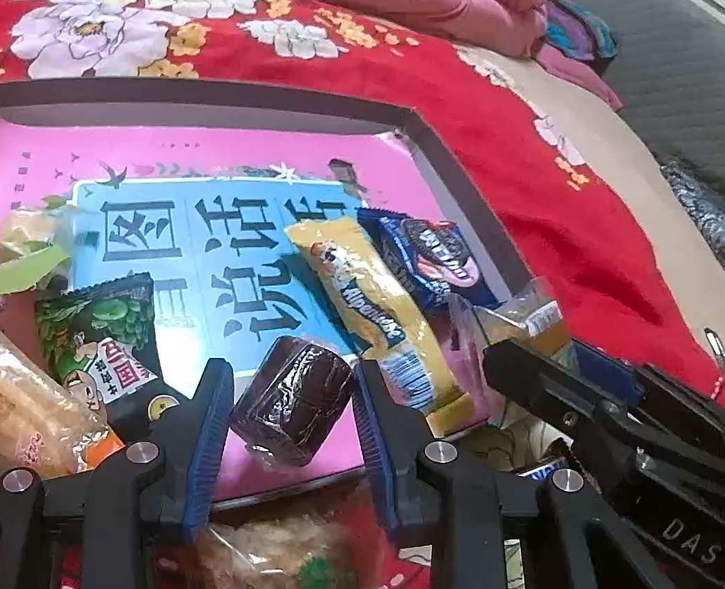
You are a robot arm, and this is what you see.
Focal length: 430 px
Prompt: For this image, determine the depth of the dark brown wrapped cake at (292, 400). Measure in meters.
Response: 0.104 meters.

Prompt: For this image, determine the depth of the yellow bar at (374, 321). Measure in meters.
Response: 0.185 meters.

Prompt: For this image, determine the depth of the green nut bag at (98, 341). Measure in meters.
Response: 0.122 meters.

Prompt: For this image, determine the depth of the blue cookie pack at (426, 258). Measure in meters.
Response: 0.217 meters.

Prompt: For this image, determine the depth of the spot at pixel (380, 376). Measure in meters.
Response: 0.112 meters.

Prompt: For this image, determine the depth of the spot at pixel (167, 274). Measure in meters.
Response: 0.174 meters.

